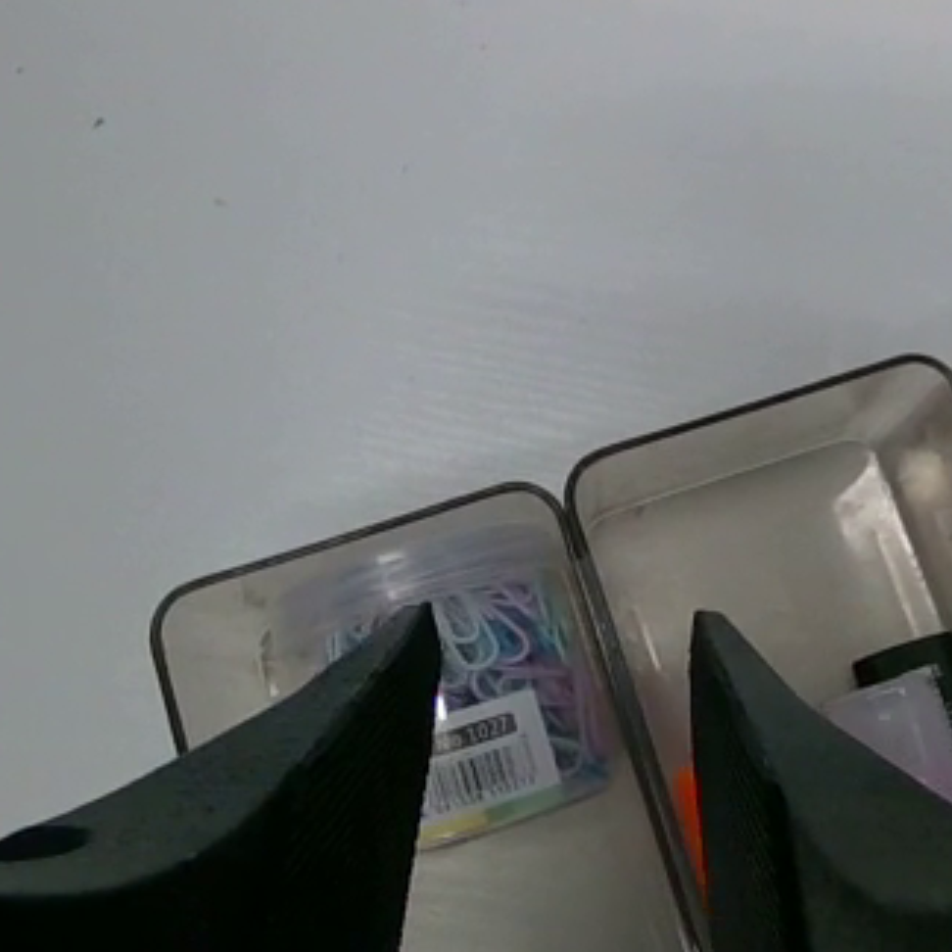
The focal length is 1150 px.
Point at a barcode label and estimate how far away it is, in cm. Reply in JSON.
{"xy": [495, 756], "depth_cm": 20.3}
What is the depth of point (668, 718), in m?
0.260
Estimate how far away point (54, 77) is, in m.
0.293
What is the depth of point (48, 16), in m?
0.296
